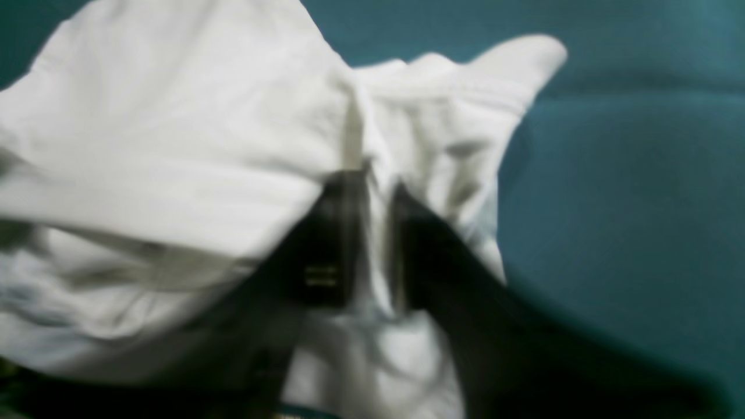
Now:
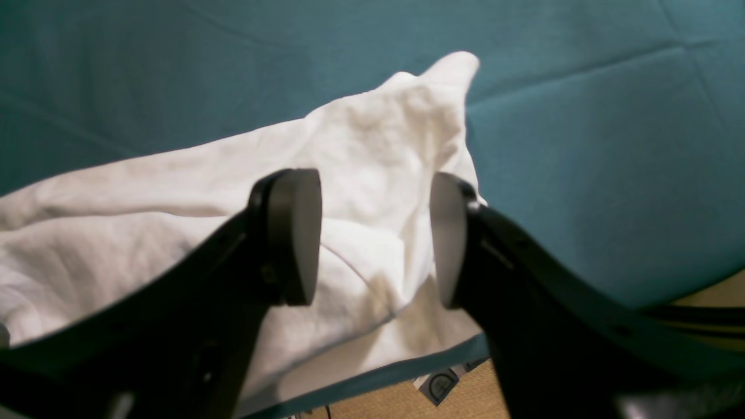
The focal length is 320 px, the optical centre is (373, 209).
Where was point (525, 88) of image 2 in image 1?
[623, 72]
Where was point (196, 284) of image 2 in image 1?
on the gripper
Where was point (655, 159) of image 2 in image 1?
out of view
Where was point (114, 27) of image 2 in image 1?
out of view
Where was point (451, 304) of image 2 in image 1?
on the gripper
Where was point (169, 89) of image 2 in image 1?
out of view
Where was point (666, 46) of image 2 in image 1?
out of view
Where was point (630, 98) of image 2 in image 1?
out of view
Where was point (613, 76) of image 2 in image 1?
out of view
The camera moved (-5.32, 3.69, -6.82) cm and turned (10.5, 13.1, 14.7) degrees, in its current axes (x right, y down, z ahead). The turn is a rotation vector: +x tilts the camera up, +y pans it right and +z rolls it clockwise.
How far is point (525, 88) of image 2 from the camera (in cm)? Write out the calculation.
Same point in image 1: (623, 72)
Lens distortion: small
Corrected for the turn = (623, 72) rotated by (-10.5, -13.1, -14.7) degrees = (484, 109)
Shift in x = 484 - 525 = -41 px
Pixels from centre = 484 - 373 = 111 px
Depth = (focal length * move right - pixels from centre * move ahead) / shift = (320 * (-5.32) - 111 * (-6.82)) / (-41) = (-1702.4 - (-757.02)) / (-41) = -945.38 / (-41) = 23.1 cm
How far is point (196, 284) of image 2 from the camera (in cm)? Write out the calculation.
Same point in image 1: it moves with the camera, so can't triangulate
Estimated depth ~ 6.5 cm
